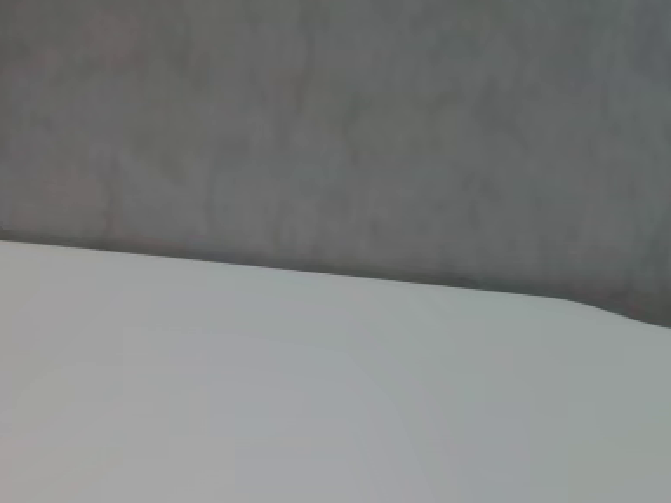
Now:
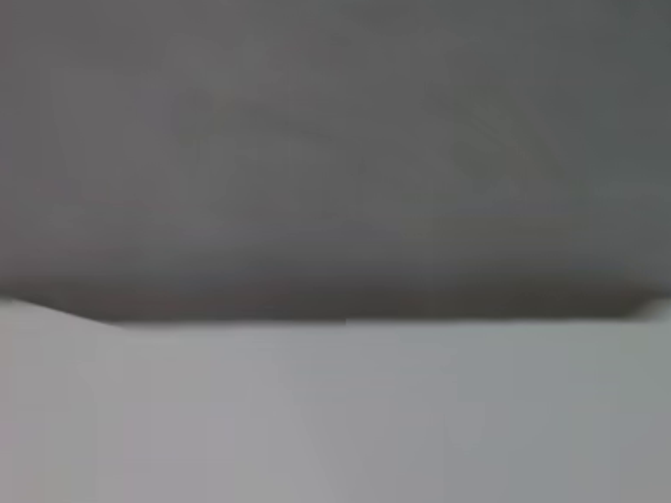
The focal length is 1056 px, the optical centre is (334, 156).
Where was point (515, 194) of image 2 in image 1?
out of view
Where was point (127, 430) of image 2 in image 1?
out of view
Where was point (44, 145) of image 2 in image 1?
[581, 154]
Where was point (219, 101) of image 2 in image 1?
out of view
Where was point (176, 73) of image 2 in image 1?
out of view
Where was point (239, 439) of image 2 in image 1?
out of view
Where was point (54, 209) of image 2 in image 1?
[583, 219]
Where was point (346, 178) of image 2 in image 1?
out of view
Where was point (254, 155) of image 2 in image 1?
out of view
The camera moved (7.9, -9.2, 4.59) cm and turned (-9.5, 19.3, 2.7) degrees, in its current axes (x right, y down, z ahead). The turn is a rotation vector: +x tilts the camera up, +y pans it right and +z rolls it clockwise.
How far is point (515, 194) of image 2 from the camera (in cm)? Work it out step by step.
Same point in image 1: out of view, so can't triangulate
Depth: about 59.4 cm
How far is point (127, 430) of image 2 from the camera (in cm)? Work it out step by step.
Same point in image 1: out of view, so can't triangulate
Depth: about 45.9 cm
